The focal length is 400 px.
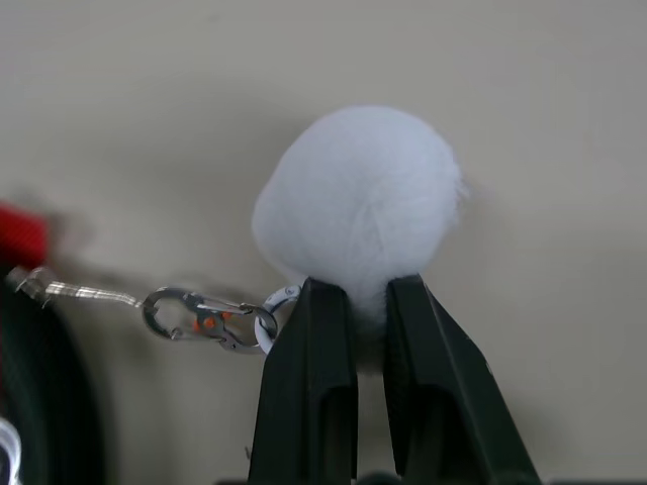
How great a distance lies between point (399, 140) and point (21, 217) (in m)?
0.112

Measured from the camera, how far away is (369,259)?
0.075 m

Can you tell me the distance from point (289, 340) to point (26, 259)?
0.092 meters

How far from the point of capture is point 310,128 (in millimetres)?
87

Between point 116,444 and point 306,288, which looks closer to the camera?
point 306,288

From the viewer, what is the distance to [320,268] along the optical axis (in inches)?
3.08

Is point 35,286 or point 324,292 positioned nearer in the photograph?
point 324,292

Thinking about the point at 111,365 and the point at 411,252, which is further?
the point at 111,365

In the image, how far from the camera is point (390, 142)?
0.077m

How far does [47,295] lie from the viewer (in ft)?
0.361

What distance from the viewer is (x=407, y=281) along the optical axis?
7.3 centimetres

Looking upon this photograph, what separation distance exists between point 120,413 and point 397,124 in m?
0.100

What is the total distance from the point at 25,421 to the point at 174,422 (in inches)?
1.35

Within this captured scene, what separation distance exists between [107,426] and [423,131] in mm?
107

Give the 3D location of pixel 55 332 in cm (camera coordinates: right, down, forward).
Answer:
(-7.1, 2.4, 10.6)

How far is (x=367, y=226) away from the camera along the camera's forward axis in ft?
0.248

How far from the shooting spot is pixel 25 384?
0.098m

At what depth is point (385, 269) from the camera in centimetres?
7.5

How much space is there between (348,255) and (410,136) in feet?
0.087

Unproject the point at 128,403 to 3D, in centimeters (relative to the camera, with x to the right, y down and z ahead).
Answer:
(-5.1, 4.3, 10.5)

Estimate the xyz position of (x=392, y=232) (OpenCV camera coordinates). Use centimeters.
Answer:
(1.4, -0.2, 7.5)
